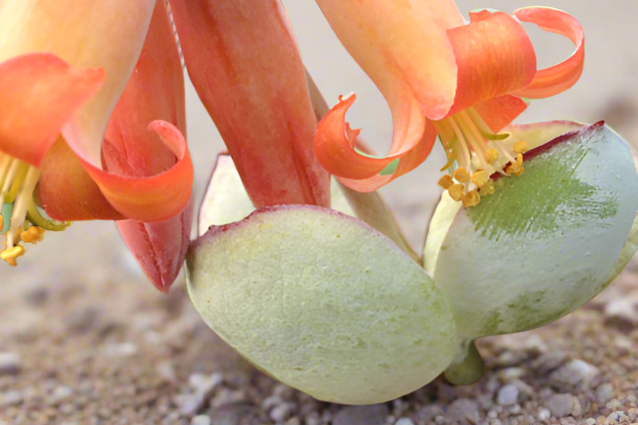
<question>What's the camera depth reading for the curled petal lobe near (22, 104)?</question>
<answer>106 millimetres</answer>
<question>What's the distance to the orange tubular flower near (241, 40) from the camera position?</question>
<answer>129 millimetres</answer>
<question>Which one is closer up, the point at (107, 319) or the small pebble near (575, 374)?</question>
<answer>The small pebble near (575, 374)</answer>
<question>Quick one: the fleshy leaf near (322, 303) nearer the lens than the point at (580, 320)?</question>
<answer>Yes</answer>
